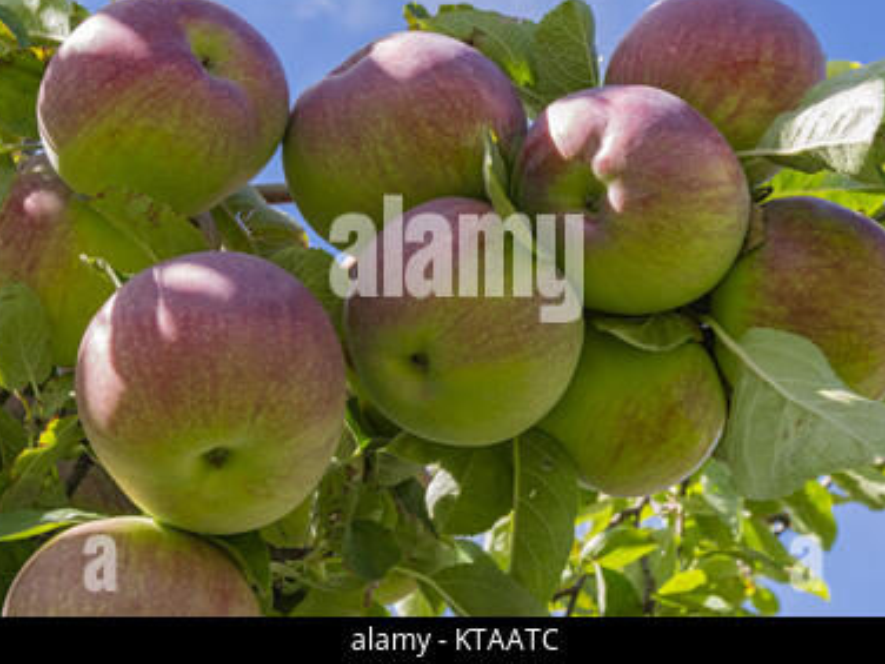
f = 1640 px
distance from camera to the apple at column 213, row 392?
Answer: Its depth is about 43.1 cm.
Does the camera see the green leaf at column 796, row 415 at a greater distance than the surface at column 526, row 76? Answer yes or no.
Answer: No
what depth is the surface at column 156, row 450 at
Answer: Around 43.4 cm.
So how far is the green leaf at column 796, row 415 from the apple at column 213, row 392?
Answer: It comes to 16.4 cm.
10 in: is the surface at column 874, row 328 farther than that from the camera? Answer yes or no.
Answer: Yes
